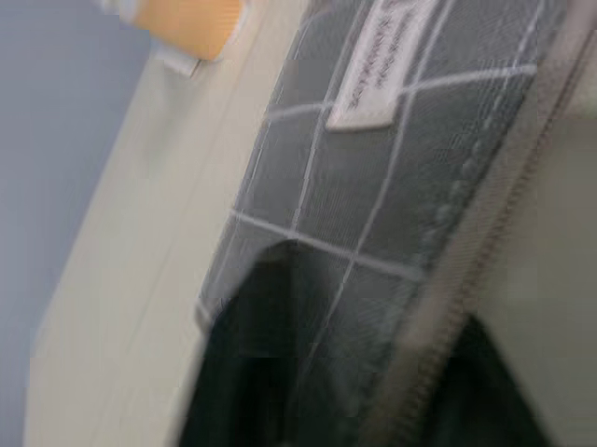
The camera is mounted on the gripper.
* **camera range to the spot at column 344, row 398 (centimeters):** 6.8
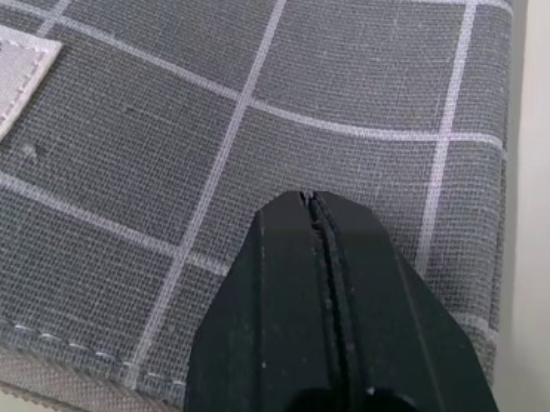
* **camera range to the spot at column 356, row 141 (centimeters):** 10.8
